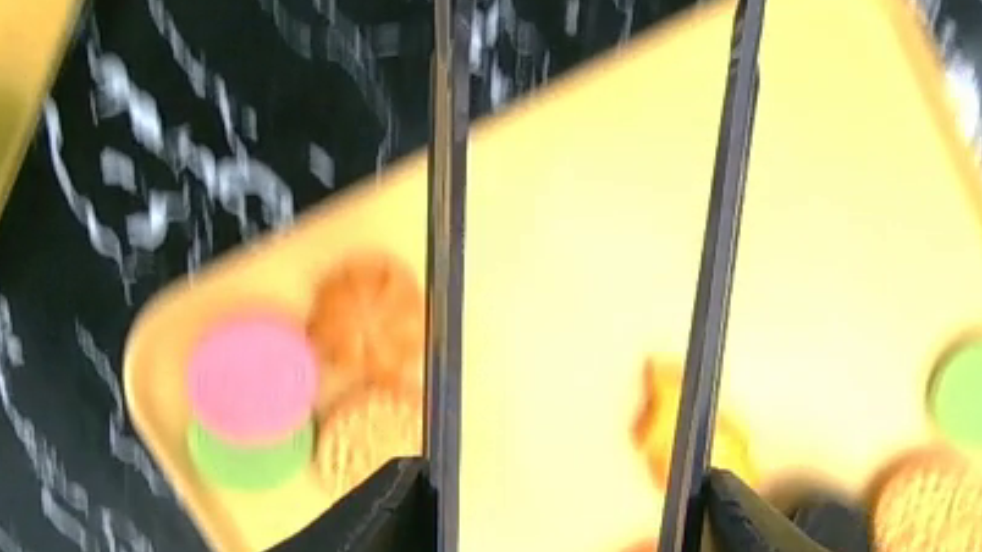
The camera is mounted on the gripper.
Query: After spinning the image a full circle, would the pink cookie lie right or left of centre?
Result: left
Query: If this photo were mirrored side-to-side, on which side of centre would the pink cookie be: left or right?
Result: right
